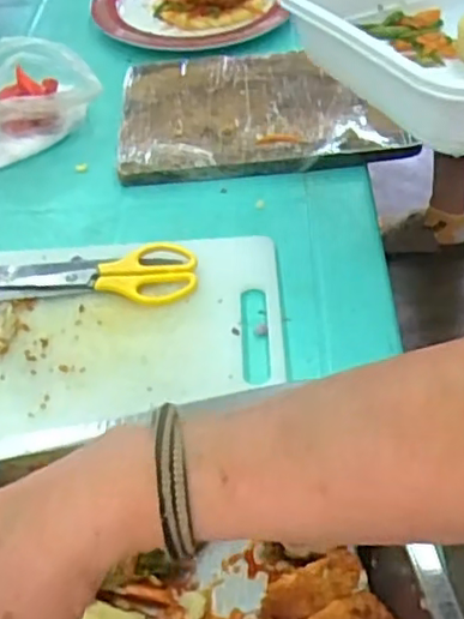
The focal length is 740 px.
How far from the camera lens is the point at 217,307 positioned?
0.534 metres

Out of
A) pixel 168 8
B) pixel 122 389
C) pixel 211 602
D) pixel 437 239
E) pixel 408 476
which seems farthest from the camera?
pixel 437 239

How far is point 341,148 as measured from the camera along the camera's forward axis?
25.68 inches

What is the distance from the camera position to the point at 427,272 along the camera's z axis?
59.73 inches

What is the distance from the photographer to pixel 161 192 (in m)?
0.641

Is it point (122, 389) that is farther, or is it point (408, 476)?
point (122, 389)

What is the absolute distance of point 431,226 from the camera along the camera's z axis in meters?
1.484

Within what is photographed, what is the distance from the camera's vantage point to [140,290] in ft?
1.785

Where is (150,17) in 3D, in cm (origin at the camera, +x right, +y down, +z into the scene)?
(-9.6, -34.4, 84.4)

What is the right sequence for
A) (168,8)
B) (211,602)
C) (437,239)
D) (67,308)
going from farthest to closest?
(437,239) → (168,8) → (67,308) → (211,602)

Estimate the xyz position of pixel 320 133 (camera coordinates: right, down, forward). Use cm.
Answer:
(8.0, -15.9, 65.5)

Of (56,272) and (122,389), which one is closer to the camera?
(122,389)

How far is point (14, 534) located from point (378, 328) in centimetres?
31.2

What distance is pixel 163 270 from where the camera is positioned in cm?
55.3

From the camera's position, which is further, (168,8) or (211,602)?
(168,8)

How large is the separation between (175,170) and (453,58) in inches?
9.89

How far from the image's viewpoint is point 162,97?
0.712 metres

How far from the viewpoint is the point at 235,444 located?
0.922 ft

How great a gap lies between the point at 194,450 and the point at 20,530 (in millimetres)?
67

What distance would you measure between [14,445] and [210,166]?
1.039 ft

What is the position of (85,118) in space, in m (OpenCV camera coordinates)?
(-0.142, -0.185, 0.705)

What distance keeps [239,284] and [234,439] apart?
27.7 cm

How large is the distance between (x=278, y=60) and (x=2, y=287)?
1.200ft
